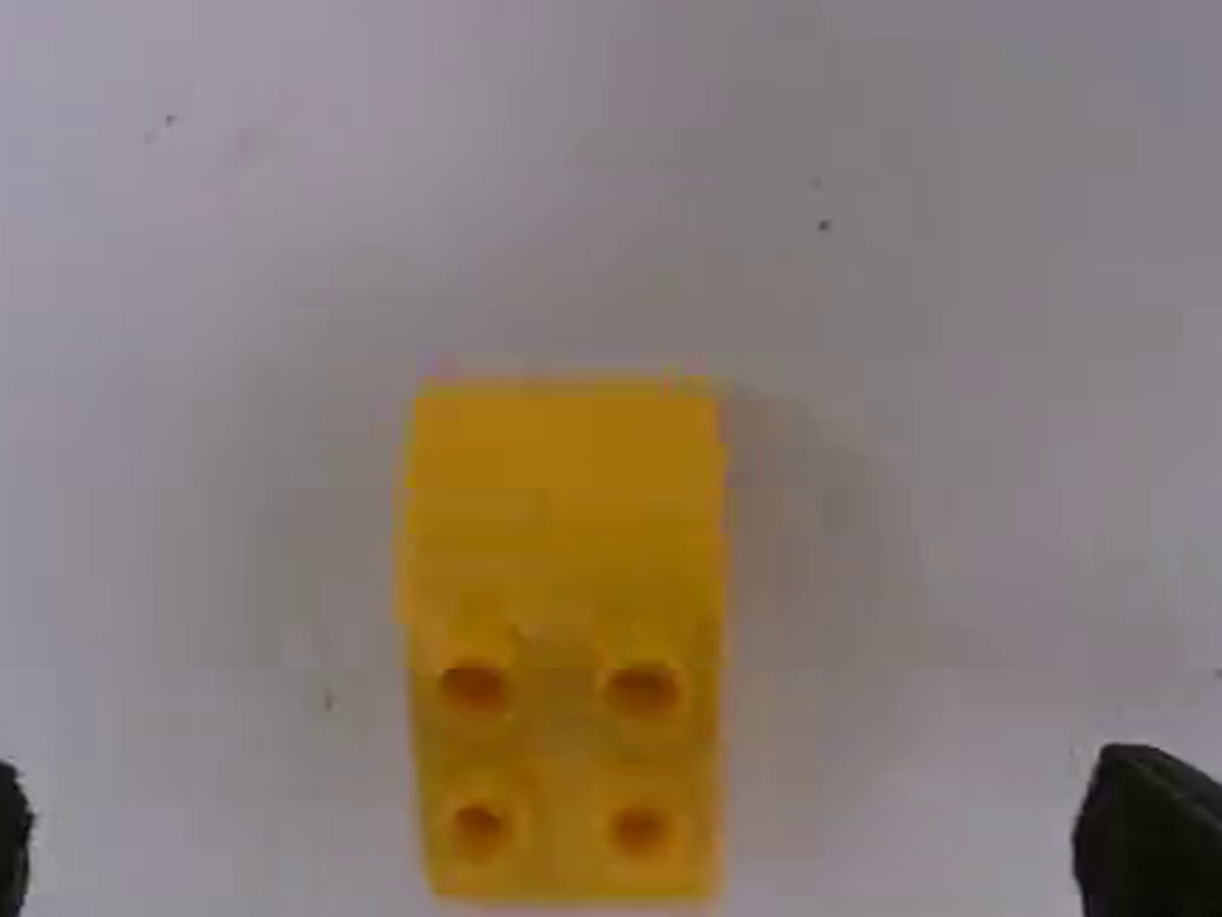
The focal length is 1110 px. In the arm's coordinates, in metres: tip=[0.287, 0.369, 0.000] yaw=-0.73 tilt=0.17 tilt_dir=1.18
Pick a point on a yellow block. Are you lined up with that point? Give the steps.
Yellow block: pixel (565, 636)
Where the gripper would land: (566, 766)
Offset right in the picture ~ 0.000 m
Offset up in the picture ~ 0.013 m
Picture right, in the arm's axes = (cos(yaw), sin(yaw)) = (cos(-0.73), sin(-0.73)) = (0.745, -0.667)
Picture up, in the arm's axes = (-sin(yaw), cos(yaw)) = (0.667, 0.745)
Move = offset right * picture right + offset up * picture up = 0.000 * (0.745, -0.667) + 0.013 * (0.667, 0.745) = (0.009, 0.010) m
New position = tip + move = (0.287, 0.369) + (0.009, 0.010) = (0.296, 0.379) m
Distance to move = sqrt(0.009**2 + 0.010**2) = 0.013 m
Lined up (within 0.02 m)? 0.013 < 0.02, so yes
